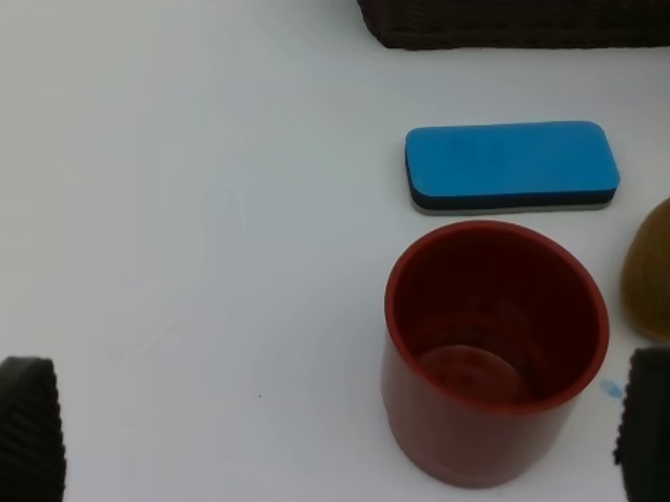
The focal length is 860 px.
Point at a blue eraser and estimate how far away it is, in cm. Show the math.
Location: (477, 168)
Edges: (407, 171), (613, 163)
Span in pixels = √((613 - 407)² + (171 - 163)²) = 206 px
Physical span ≈ 11.4 cm
Depth = focal length × physical span / span in pixels = 860 × 11.4 / 206 = 47.6 cm
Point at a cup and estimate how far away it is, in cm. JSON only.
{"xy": [497, 317], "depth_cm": 40.0}
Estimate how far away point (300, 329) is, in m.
0.429
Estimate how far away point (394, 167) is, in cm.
49.8
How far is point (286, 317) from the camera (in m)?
0.433
